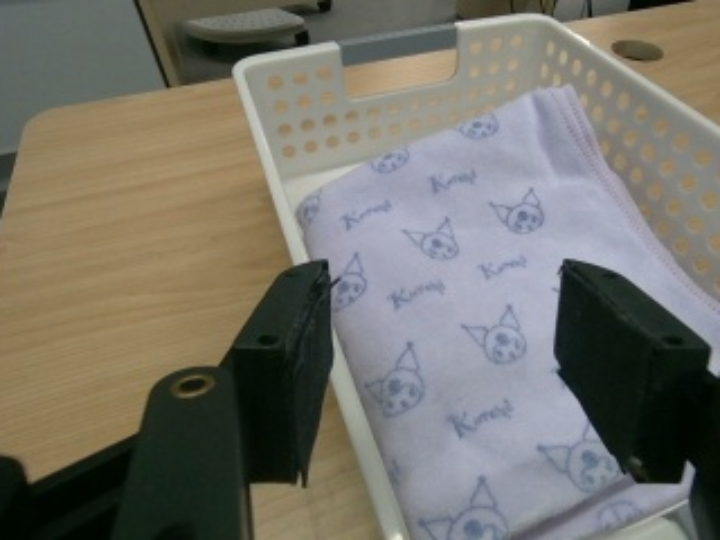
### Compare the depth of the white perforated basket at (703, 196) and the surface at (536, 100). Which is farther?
the surface at (536, 100)

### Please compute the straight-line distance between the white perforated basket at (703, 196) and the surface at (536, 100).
10.2 centimetres

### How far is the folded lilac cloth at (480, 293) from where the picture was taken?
22.6 centimetres

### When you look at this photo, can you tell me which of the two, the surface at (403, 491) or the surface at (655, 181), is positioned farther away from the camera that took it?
the surface at (655, 181)

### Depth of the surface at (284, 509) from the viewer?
19.9 centimetres

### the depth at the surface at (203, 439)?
5.7 centimetres

